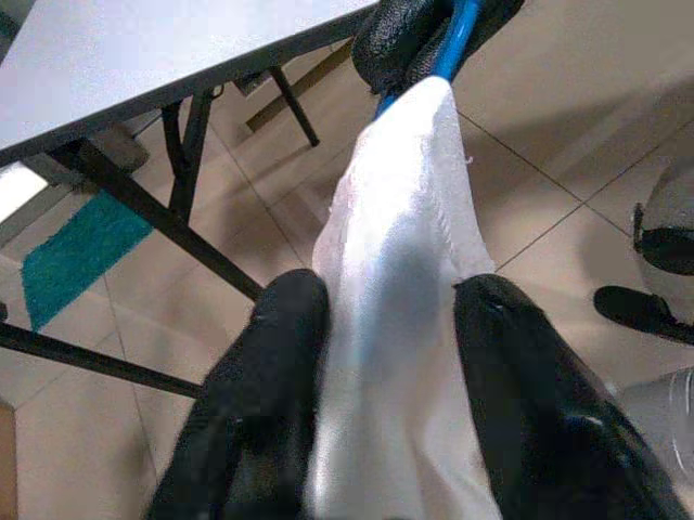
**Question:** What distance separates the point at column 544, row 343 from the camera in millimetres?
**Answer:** around 68 mm

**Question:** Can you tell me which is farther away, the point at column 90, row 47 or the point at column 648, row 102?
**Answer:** the point at column 648, row 102

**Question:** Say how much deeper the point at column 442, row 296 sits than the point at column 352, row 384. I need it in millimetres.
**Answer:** around 21 mm

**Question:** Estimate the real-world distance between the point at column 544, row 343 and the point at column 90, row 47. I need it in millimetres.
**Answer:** around 485 mm

